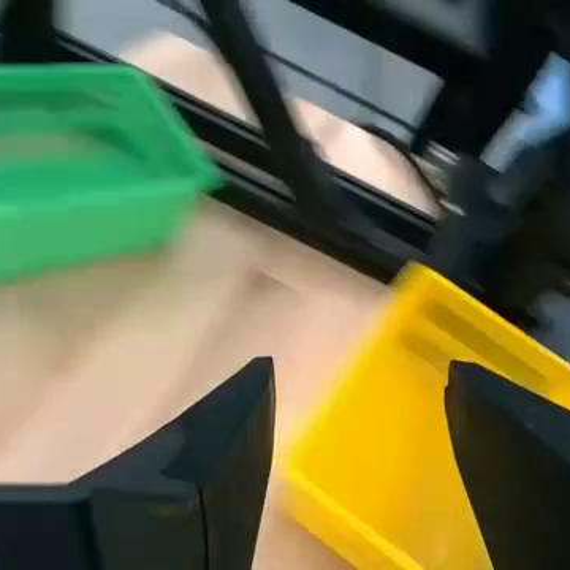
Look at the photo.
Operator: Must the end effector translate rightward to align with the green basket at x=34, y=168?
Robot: no
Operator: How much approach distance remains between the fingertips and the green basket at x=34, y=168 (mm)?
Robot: Still 223 millimeters.
